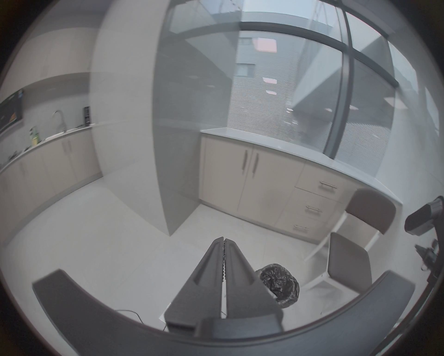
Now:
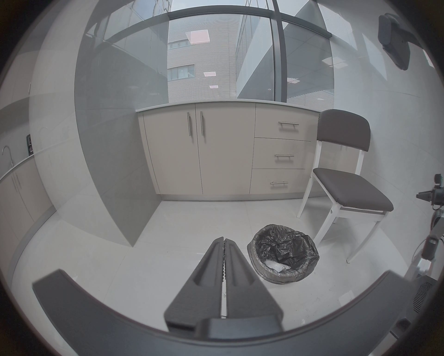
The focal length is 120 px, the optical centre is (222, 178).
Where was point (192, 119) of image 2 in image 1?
[248, 156]
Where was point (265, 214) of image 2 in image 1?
[279, 247]
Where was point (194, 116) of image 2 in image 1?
[250, 154]
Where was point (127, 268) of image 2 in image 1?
[161, 252]
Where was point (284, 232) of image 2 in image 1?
[283, 273]
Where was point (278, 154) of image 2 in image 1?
[309, 206]
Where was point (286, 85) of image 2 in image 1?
[342, 134]
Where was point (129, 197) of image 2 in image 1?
[179, 201]
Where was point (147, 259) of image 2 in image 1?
[178, 250]
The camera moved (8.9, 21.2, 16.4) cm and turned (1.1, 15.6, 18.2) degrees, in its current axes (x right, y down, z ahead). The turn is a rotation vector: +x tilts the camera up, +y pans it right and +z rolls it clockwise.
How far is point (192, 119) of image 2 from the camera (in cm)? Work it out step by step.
In image 1: (248, 156)
Lens distortion: too large to triangulate
Depth ~ 69.1 cm
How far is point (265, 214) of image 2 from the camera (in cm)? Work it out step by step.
In image 1: (279, 247)
Lens distortion: too large to triangulate
Depth ~ 89.1 cm
